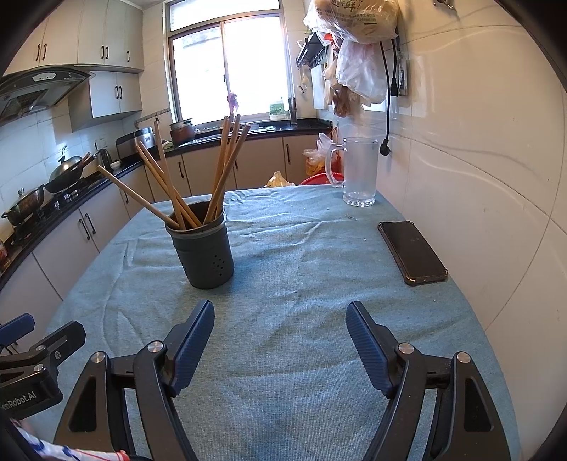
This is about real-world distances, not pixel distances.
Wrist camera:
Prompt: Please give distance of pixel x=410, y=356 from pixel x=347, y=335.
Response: 166 mm

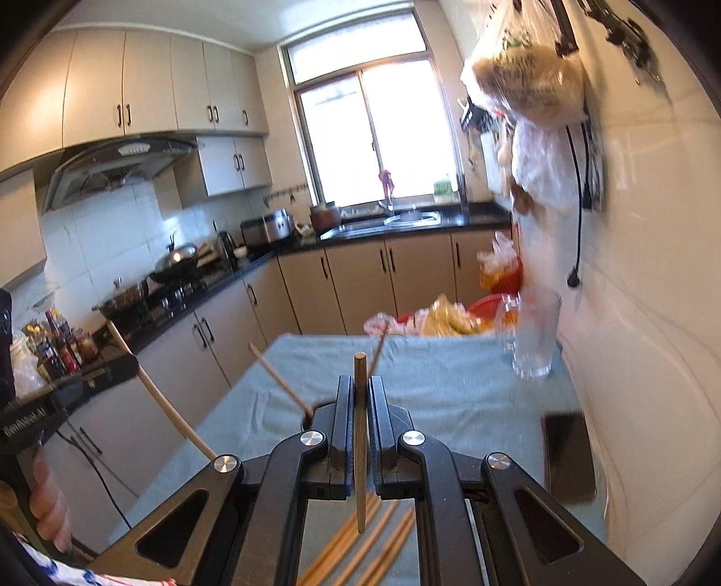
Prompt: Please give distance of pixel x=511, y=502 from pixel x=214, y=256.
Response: 2141 mm

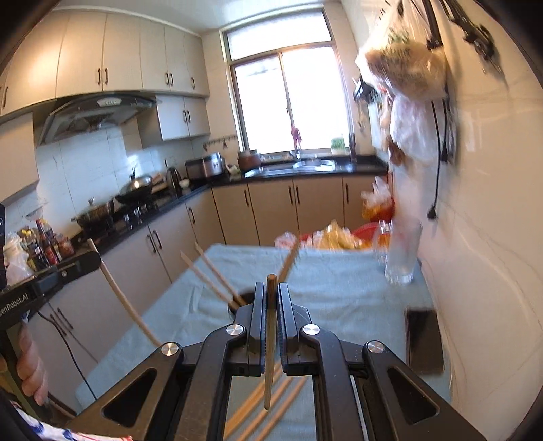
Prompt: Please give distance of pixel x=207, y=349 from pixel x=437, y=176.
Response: 721 mm

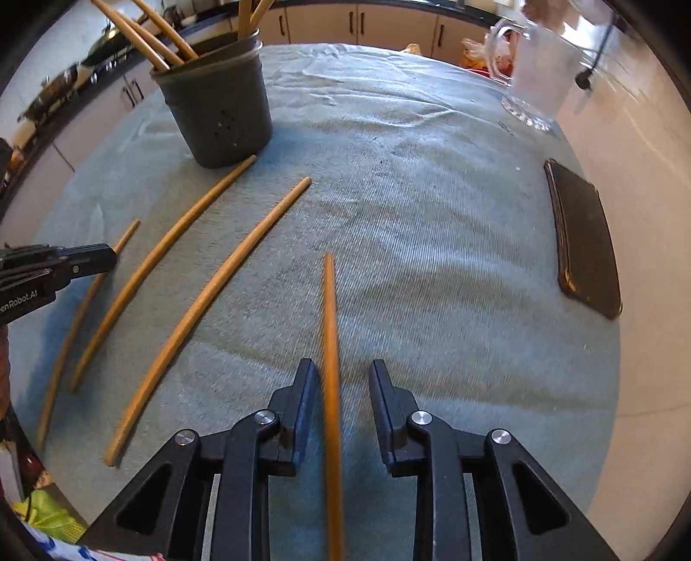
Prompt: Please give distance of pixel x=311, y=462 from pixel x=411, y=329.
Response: 85 mm

